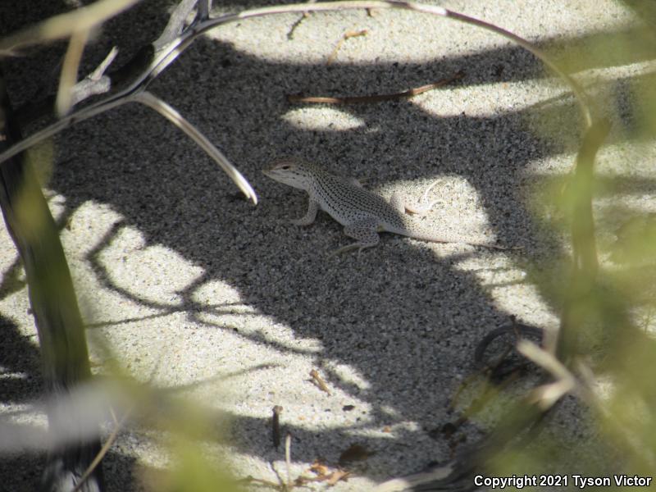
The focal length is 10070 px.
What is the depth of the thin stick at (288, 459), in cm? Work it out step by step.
Edges: (288, 433), (288, 491)
Physical size ≈ 3.0 cm
Size in the image = 491 - 433 = 58 px
Depth = focal length × physical size / size in the image = 10070 × 3.0 / 58 = 520.9 cm
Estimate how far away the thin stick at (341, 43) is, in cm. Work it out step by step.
Edges: (326, 63), (367, 29)
Physical size ≈ 2.9 cm
Size in the image = √((367 - 326)² + (63 - 29)²) = 53 px
Depth = focal length × physical size / size in the image = 10070 × 2.9 / 53 = 551.0 cm
